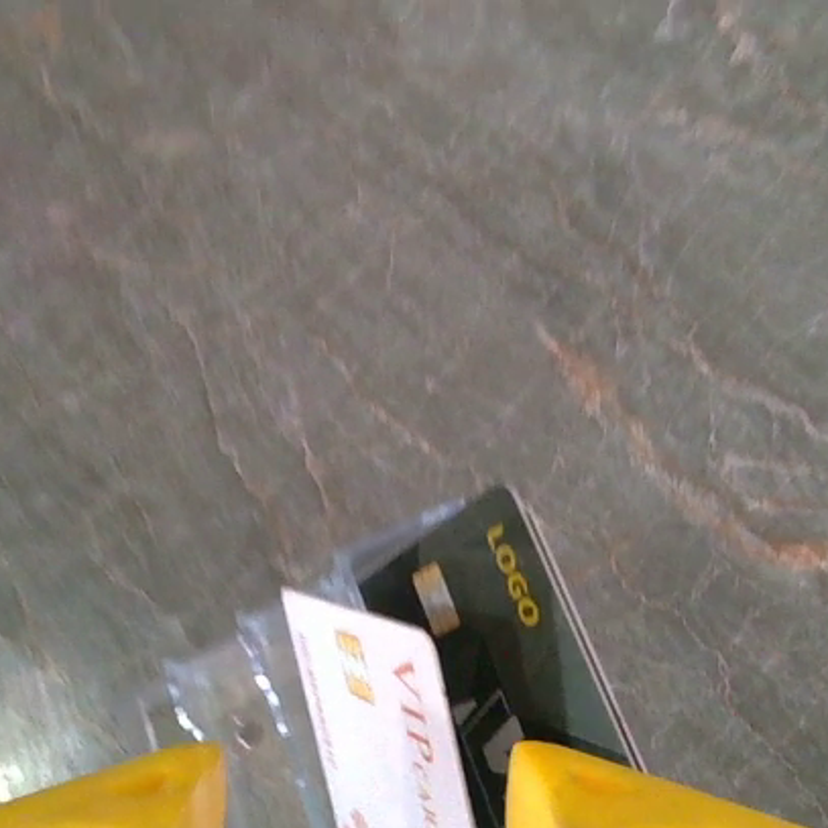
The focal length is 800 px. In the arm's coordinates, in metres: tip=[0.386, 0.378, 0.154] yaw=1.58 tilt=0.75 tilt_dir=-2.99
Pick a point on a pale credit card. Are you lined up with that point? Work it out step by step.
Pale credit card: pixel (369, 670)
Spot straight below the gripper: (394, 766)
Error right in the image ≈ -0.004 m
Error up in the image ≈ 0.014 m
Image right, in the arm's axes = (cos(yaw), sin(yaw)) = (cos(1.58), sin(1.58)) = (-0.009, 1.000)
Image up, in the arm's axes = (-sin(yaw), cos(yaw)) = (-1.000, -0.009)
Move = error right × image right + error up × image up = -0.004 × (-0.009, 1.000) + 0.014 × (-1.000, -0.009) = (-0.014, -0.004) m
Goal = tip + move = (0.386, 0.378) + (-0.014, -0.004) = (0.372, 0.374) m
Distance to move = √((-0.014)² + (-0.004)²) = 0.015 m
Lined up (within 0.02 m)? 0.015 < 0.02, so yes
